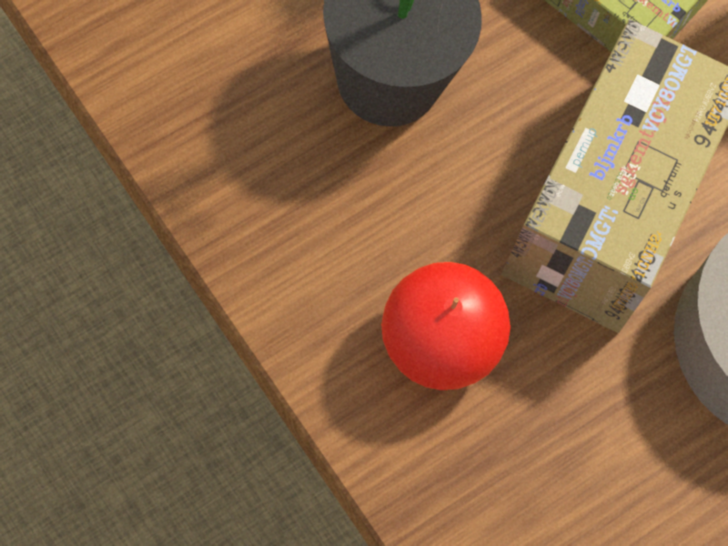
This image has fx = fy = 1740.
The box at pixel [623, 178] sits 87 cm from the camera.
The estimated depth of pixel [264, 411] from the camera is 156 cm.
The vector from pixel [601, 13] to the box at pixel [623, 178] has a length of 13 cm.
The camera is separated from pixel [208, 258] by 91 cm.
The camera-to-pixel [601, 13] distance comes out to 95 cm.
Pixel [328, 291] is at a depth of 91 cm.
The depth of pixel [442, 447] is 89 cm.
